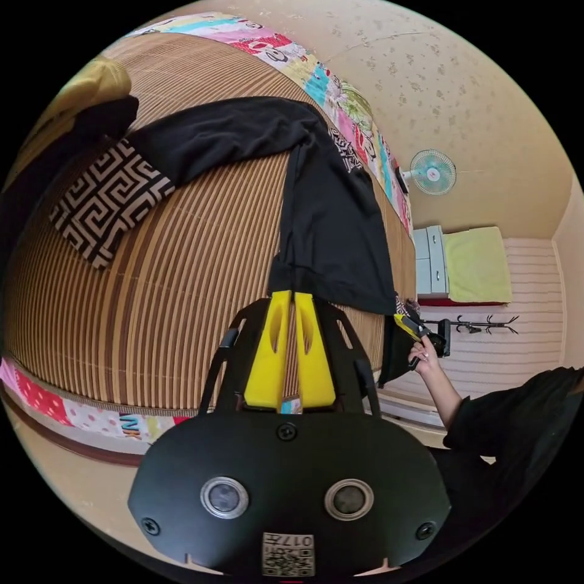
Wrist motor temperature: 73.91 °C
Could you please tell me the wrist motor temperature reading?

The wrist motor temperature reading is 73.91 °C.

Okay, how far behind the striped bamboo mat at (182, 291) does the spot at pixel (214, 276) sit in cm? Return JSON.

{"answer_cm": 3.2}

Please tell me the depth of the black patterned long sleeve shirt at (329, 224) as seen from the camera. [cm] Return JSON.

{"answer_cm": 41.9}

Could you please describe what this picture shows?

A fisheye view from a gripper with yellow fingers shows a black garment with patterned parts spread on a striped mat, with a person's hand holding another device at the right and a fan in the background.

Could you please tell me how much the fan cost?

I'm sorry, but the photo can't show what the fan cost.

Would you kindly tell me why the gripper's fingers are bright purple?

They're actually yellow, not purple.

